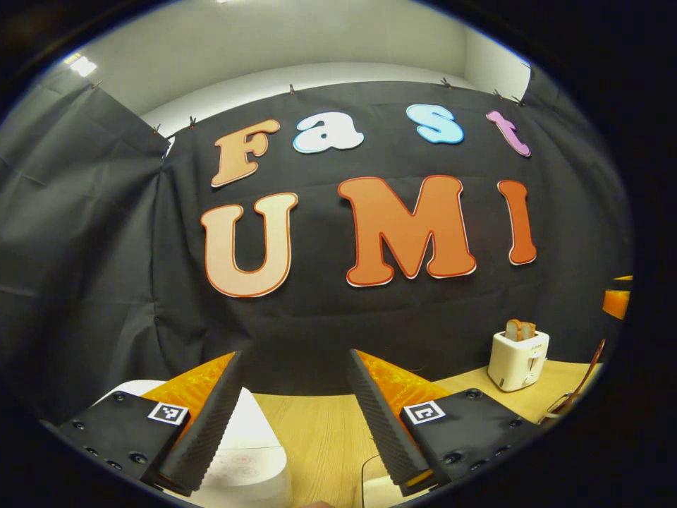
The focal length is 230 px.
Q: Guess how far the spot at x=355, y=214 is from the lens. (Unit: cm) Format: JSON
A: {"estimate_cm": 38.8}
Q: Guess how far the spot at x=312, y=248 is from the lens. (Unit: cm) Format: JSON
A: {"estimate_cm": 39.2}
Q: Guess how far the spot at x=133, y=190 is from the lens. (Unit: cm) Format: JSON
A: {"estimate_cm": 47.8}
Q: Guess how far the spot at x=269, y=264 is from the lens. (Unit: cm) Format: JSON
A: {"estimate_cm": 39.9}
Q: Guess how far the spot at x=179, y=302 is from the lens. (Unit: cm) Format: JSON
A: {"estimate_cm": 45.0}
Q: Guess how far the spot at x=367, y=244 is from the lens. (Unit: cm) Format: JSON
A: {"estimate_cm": 37.6}
